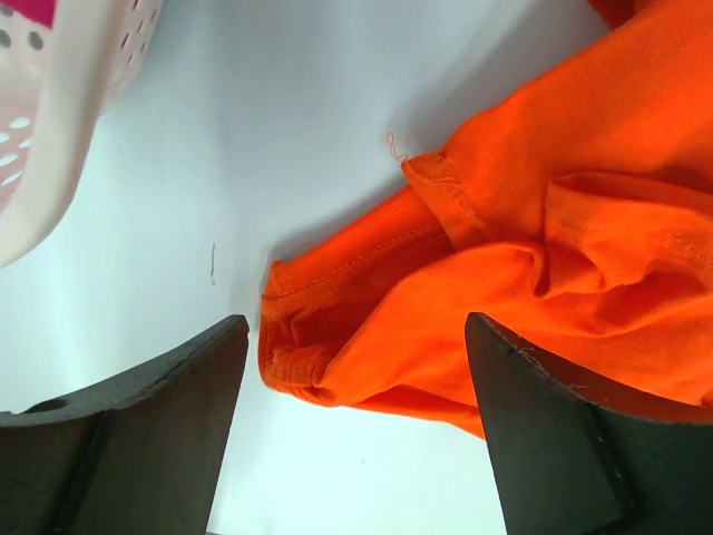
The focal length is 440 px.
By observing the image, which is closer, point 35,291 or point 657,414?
point 657,414

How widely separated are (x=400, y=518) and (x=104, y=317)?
0.879ft

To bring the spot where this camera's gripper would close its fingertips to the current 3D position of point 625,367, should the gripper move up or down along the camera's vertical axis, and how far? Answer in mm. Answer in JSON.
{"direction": "down", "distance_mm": 25}

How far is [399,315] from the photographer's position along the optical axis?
0.618ft

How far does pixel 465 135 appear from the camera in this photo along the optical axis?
0.490ft

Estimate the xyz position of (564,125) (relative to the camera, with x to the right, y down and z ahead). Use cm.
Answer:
(6.6, -4.7, 14.0)

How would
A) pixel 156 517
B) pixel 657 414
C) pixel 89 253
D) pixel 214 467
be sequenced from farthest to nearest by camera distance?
1. pixel 89 253
2. pixel 214 467
3. pixel 156 517
4. pixel 657 414

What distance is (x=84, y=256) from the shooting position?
0.222 m

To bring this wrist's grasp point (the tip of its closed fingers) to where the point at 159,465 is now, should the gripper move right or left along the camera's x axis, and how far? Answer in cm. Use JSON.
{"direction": "left", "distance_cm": 3.7}

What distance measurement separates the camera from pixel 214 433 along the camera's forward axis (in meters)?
0.115

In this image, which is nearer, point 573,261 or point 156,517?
point 156,517

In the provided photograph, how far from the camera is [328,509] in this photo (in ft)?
1.151

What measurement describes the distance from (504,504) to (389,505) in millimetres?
254

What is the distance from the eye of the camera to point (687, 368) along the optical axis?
0.196 meters

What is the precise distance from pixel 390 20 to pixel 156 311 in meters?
0.188

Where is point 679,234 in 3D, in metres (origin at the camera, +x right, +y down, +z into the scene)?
(0.106, -0.012, 0.143)

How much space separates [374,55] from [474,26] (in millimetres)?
34

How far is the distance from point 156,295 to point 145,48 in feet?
0.418

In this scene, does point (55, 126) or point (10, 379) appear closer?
point (55, 126)

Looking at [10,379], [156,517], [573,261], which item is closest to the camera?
[156,517]

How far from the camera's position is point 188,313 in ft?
0.778

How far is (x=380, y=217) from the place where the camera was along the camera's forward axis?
182 mm

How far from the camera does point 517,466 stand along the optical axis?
10.3cm

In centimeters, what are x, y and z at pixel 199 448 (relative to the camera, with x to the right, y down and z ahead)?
(-3.9, 4.3, 10.5)

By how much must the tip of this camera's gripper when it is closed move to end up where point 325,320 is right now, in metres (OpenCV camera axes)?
(-0.015, 0.007, 0.066)

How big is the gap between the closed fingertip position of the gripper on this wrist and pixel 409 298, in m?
0.040

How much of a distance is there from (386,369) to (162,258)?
12.4 centimetres
